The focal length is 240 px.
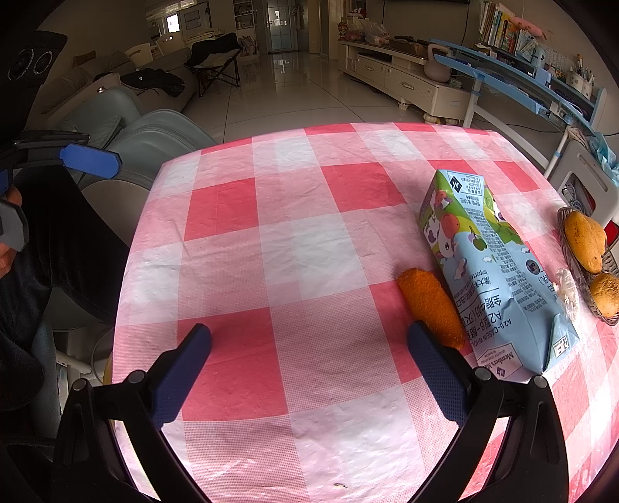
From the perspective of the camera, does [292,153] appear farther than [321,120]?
No

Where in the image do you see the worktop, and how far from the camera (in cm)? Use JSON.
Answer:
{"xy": [271, 240], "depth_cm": 14.8}

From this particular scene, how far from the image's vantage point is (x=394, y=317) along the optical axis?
118 millimetres

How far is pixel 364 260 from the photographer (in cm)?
13.8

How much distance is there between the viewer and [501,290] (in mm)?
83

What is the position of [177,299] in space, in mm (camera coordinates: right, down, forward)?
(-78, 24, 124)

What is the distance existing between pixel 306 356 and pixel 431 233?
3.95 inches

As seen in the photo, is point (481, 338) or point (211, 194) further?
point (211, 194)

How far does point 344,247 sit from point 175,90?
177.0 centimetres

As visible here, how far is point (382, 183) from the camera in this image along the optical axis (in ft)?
0.585

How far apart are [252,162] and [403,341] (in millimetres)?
184

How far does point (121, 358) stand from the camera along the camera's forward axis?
100 millimetres

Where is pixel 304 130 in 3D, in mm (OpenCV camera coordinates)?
(-5, -137, 227)

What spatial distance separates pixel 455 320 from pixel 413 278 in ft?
0.103

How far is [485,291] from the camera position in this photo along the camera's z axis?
0.084 meters

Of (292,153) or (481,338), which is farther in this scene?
(292,153)

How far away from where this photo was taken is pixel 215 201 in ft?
0.558

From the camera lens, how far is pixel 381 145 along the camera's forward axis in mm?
213
